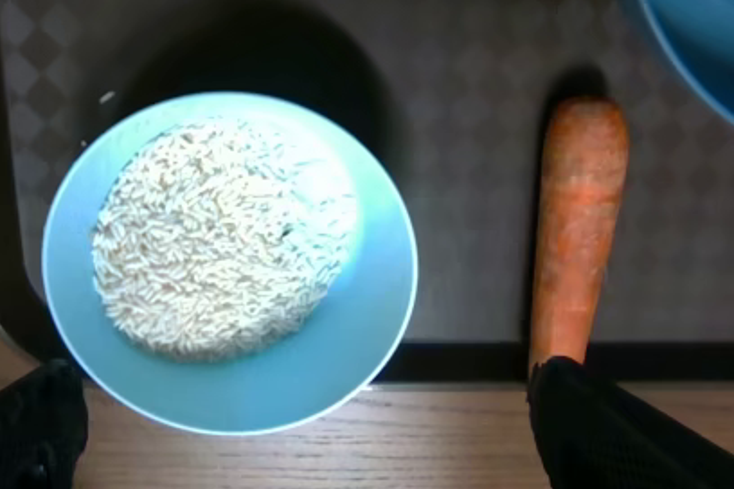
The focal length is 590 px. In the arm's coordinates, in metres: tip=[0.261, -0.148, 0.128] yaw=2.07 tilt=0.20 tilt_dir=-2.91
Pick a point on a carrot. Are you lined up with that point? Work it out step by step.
Carrot: at (589, 144)
Where the gripper would land: (281, 188)
Offset right in the picture ~ 0.105 m
Offset up in the picture ~ 0.020 m
Picture right, in the arm's axes = (cos(yaw), sin(yaw)) = (cos(2.07), sin(2.07)) = (-0.479, 0.878)
Picture up, in the arm's axes = (-sin(yaw), cos(yaw)) = (-0.878, -0.479)
Move = offset right * picture right + offset up * picture up = 0.105 * (-0.479, 0.878) + 0.020 * (-0.878, -0.479) = (-0.068, 0.083) m
Goal = tip + move = (0.261, -0.148) + (-0.068, 0.083) = (0.193, -0.065) m
Length of the move = sqrt((-0.068)**2 + 0.083**2) = 0.107 m
Lined up (within 0.02 m)? 0.107 >= 0.02, so no
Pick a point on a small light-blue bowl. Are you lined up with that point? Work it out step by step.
Small light-blue bowl: at (249, 396)
Where the gripper would land: (281, 188)
Offset right in the picture ~ -0.012 m
Offset up in the picture ~ -0.072 m
Picture right, in the arm's axes = (cos(yaw), sin(yaw)) = (cos(2.07), sin(2.07)) = (-0.479, 0.878)
Picture up, in the arm's axes = (-sin(yaw), cos(yaw)) = (-0.878, -0.479)
Move = offset right * picture right + offset up * picture up = -0.012 * (-0.479, 0.878) + (-0.072) * (-0.878, -0.479) = (0.069, 0.024) m
Goal = tip + move = (0.261, -0.148) + (0.069, 0.024) = (0.330, -0.124) m
Length of the move = sqrt(0.069**2 + 0.024**2) = 0.073 m
Lined up (within 0.02 m)? 0.073 >= 0.02, so no
